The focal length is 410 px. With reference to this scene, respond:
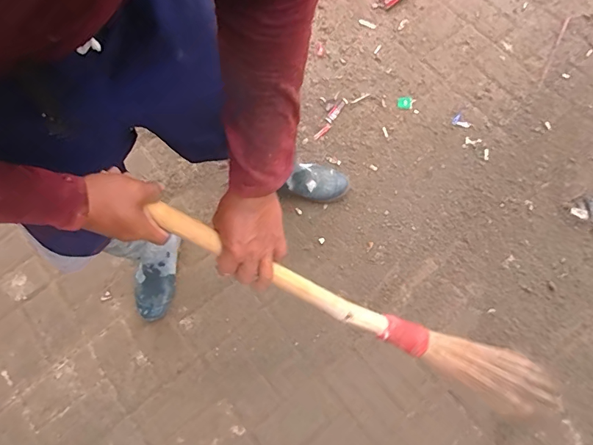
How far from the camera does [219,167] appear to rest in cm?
122.6

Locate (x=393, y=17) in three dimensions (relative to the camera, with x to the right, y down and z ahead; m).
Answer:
(0.320, -0.682, 1.395)

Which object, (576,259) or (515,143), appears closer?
(576,259)

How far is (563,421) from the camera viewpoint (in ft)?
3.191

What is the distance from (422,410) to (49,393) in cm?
94.3

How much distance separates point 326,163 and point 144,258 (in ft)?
1.861

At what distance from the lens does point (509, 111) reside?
1.260 meters

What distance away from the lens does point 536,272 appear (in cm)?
109.2

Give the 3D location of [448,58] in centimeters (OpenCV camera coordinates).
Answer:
(47.9, -51.8, 132.9)

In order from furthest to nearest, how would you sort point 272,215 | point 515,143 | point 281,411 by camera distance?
point 515,143 > point 281,411 > point 272,215

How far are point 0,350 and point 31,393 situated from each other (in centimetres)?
15.5

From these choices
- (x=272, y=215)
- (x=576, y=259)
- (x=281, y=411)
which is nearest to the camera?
(x=272, y=215)

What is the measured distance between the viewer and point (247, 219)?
517mm

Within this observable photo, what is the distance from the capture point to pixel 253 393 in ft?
3.302

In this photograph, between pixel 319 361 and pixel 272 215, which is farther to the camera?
pixel 319 361

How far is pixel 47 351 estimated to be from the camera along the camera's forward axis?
3.537 ft

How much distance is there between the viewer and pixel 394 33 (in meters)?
1.373

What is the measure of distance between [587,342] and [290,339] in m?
0.741

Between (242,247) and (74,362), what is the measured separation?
816 millimetres

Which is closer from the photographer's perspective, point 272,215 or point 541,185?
point 272,215

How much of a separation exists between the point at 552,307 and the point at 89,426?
1205 mm

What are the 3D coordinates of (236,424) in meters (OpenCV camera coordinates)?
(-0.146, 0.492, 0.990)

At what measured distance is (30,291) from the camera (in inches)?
44.75
